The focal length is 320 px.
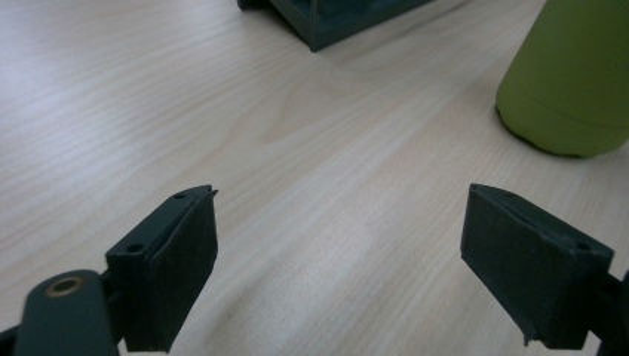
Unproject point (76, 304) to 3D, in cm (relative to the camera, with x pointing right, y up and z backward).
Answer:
(-3.7, -2.0, -5.0)

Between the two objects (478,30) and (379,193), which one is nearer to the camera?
(379,193)

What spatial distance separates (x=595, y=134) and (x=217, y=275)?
0.636 ft

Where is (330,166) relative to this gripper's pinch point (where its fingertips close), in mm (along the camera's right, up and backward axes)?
(-2, 13, -50)

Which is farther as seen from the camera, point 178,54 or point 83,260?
point 178,54

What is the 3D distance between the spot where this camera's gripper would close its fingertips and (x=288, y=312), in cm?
4.6

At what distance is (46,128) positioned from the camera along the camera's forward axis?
16.8cm

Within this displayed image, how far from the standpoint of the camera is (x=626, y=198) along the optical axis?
0.162 metres

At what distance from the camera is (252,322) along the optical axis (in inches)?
4.48

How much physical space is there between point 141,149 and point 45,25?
17.0cm

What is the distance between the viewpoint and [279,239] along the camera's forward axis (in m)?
0.135

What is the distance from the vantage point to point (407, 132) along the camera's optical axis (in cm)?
18.4

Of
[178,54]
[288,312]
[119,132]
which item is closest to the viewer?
[288,312]

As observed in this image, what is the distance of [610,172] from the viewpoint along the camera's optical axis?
0.172 m

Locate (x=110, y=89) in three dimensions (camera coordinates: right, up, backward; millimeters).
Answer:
(-123, 53, -193)

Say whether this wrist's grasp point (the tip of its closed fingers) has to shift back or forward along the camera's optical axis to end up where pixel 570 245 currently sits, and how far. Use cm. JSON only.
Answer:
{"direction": "back", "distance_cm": 5.6}

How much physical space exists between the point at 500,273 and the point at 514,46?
25.2cm

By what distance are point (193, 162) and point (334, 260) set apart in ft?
0.278

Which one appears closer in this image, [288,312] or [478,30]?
[288,312]

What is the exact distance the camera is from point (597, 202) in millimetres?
159

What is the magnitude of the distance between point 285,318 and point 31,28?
11.15 inches

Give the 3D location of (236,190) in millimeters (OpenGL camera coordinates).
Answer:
(-36, -6, -150)

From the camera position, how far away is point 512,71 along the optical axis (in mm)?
182

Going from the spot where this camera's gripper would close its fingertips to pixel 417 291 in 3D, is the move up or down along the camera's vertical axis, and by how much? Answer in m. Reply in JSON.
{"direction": "down", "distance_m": 0.037}

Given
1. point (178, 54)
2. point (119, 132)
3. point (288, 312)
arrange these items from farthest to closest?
point (178, 54) → point (119, 132) → point (288, 312)

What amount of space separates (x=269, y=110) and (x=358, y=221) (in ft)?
0.287

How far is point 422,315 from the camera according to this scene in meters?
0.119
